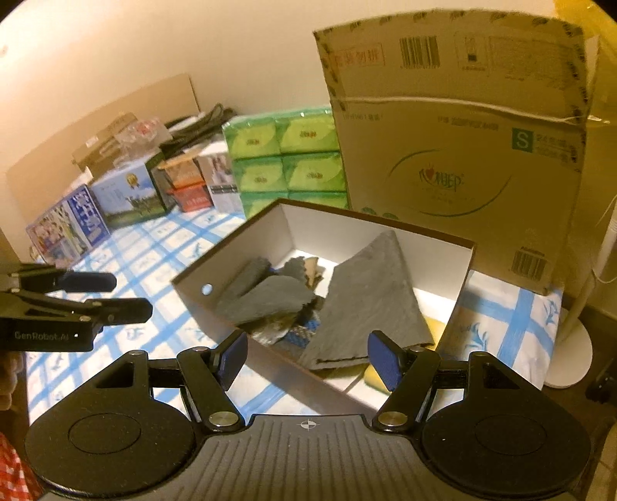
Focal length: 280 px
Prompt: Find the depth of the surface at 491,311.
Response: Roughly 0.365m from the viewpoint.

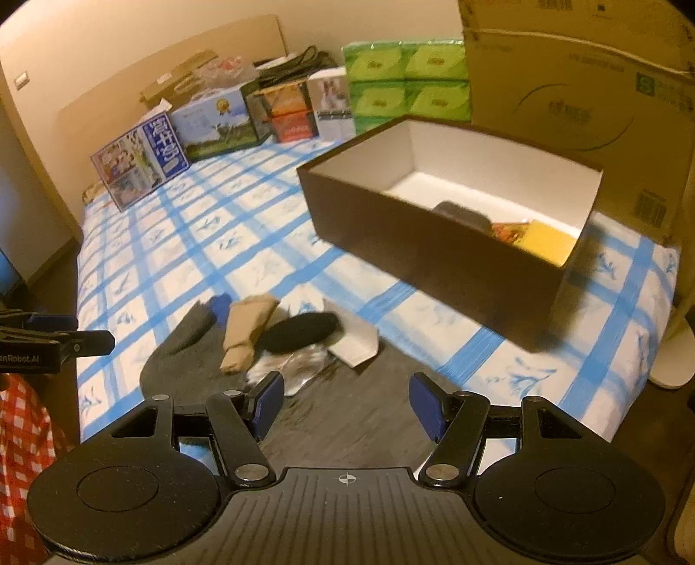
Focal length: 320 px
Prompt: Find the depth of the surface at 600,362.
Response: Roughly 0.257m from the viewpoint.

